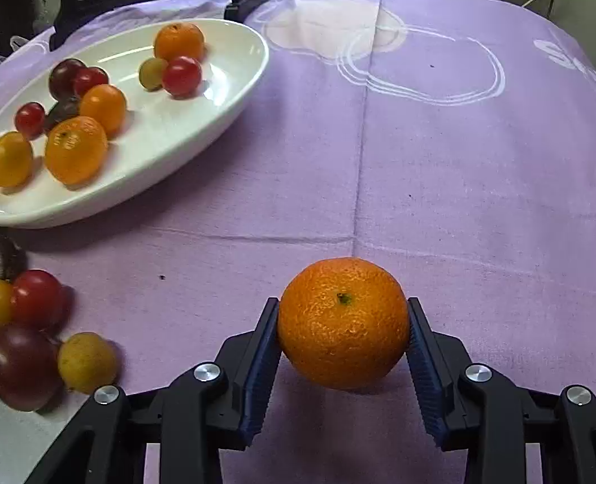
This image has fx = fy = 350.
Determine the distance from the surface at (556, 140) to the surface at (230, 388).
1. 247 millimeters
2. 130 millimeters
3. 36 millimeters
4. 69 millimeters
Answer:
1.
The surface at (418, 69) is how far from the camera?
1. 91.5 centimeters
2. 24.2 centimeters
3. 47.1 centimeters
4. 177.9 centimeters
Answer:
2.
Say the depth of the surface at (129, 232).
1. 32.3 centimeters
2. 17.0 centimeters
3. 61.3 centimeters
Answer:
2.
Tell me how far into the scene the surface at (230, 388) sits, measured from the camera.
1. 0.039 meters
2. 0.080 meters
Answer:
2.
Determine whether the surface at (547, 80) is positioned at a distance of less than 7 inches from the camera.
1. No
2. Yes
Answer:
1.
